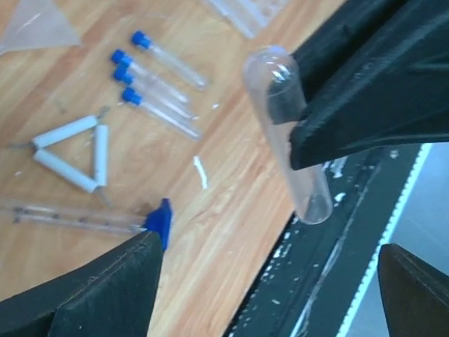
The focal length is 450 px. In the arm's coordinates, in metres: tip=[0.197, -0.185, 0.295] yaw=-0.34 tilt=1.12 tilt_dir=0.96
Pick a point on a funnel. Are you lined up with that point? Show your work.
Funnel: pixel (39, 28)
Where the gripper would land if lowered vertically: (114, 257)
Error right in the image ~ -0.079 m
Error up in the image ~ 0.191 m
Image right, in the arm's axes = (cos(yaw), sin(yaw)) = (cos(-0.34), sin(-0.34)) = (0.943, -0.333)
Image up, in the arm's axes = (-sin(yaw), cos(yaw)) = (0.333, 0.943)
Move = error right * image right + error up * image up = -0.079 * (0.943, -0.333) + 0.191 * (0.333, 0.943) = (-0.011, 0.206) m
New position = tip + move = (0.197, -0.185) + (-0.011, 0.206) = (0.186, 0.021) m
Length of the move = sqrt((-0.011)**2 + 0.206**2) = 0.206 m
Lined up (within 0.02 m)? 0.206 >= 0.02, so no
